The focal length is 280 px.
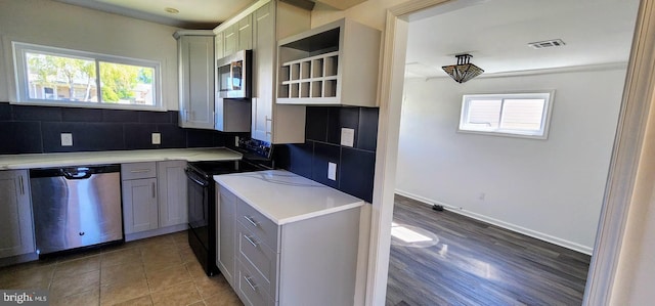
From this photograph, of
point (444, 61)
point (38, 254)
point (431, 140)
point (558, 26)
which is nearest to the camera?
point (558, 26)

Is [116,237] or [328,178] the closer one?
[328,178]

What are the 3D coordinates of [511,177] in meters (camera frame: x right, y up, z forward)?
(2.58, -0.35, 3.89)

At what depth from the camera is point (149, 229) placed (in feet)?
9.66

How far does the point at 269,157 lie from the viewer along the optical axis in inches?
102

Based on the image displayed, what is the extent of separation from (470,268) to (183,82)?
363 centimetres

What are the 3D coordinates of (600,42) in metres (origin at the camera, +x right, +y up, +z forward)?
(2.34, 0.95, 2.37)

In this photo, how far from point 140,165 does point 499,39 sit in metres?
3.61

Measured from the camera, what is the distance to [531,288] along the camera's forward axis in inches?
98.6

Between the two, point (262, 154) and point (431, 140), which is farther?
point (431, 140)

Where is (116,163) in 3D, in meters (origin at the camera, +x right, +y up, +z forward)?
(-2.01, -0.10, 2.63)

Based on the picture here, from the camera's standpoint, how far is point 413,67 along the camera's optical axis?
400 centimetres

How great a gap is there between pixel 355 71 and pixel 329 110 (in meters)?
0.55

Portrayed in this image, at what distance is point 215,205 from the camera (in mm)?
2236

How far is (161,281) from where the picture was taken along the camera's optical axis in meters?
2.26

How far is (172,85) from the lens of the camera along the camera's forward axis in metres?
3.32

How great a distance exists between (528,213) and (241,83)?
3.99m

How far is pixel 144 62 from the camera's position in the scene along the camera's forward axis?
3166 mm

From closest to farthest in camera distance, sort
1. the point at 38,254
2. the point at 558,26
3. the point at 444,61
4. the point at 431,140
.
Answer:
the point at 558,26
the point at 38,254
the point at 444,61
the point at 431,140

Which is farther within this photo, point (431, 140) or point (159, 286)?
point (431, 140)

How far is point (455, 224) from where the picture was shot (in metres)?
3.96

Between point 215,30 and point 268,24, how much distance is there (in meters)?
1.15

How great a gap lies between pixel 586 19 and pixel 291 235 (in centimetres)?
246
